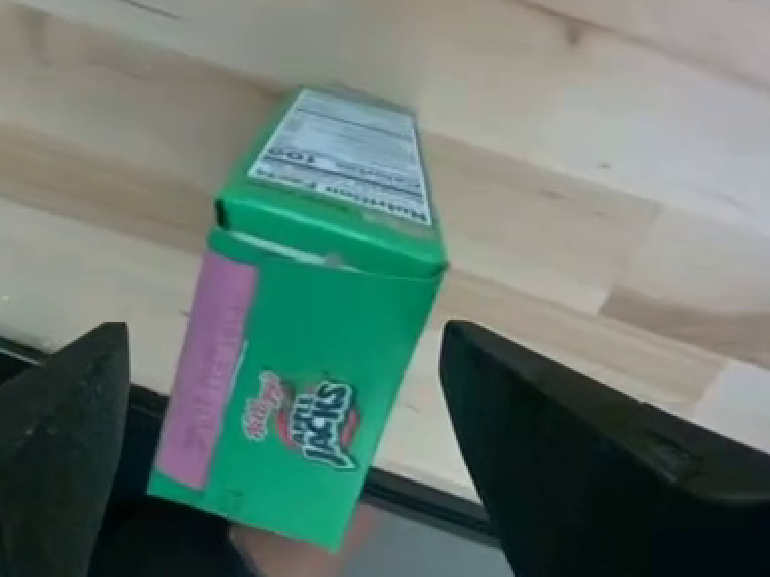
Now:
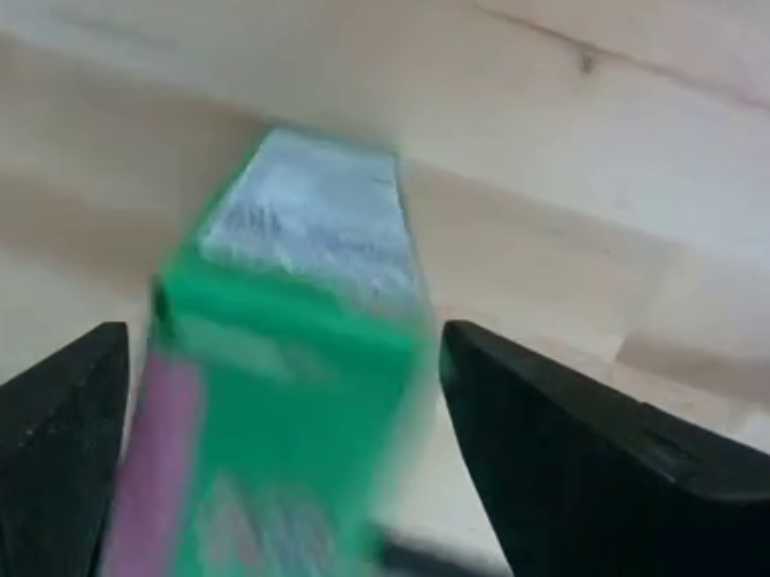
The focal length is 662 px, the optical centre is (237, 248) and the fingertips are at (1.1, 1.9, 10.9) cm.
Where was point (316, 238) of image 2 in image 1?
[349, 176]
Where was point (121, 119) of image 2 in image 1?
[148, 89]
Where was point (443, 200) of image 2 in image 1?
[453, 163]
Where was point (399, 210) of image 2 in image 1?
[419, 162]
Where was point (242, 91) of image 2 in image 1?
[262, 63]
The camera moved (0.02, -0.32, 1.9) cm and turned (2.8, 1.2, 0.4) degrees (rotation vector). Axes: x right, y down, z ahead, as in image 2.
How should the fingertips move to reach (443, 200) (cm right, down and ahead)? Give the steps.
Same point in image 1: (453, 163)
Lens distortion: small
Without the rotation = (453, 163) rotated by (-2.8, -1.2, -0.4) degrees = (436, 195)
Disparity in x = 436 - 443 = -7 px, too small to triangulate
Depth ~ 20.2 cm
Right of the camera = (x - centre x) * depth / focal length = (443 - 237) * 20.2 / 662 = 6.3 cm
Down from the camera = (y - centre y) * depth / focal length = (200 - 248) * 20.2 / 662 = -1.5 cm
Offset = (right, down, depth) - fingertips = (6.3, -1.5, 20.2) - (1.1, 1.9, 10.9) = (5.2, -3.4, 9.3) cm
If I closed now, would that point be between the fingertips? no
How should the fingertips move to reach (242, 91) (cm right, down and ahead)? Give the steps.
Same point in image 1: (262, 63)
Lens distortion: small
Without the rotation = (262, 63) rotated by (-2.8, -1.2, -0.4) degrees = (247, 97)
Disparity in y = 97 - 91 = 6 px, too small to triangulate
Depth ~ 20.2 cm
Right of the camera = (x - centre x) * depth / focal length = (242 - 237) * 20.2 / 662 = 0.2 cm
Down from the camera = (y - centre y) * depth / focal length = (91 - 248) * 20.2 / 662 = -4.8 cm
Offset = (right, down, depth) - fingertips = (0.2, -4.8, 20.2) - (1.1, 1.9, 10.9) = (-0.9, -6.7, 9.3) cm
If I closed now, would that point be between the fingertips? no
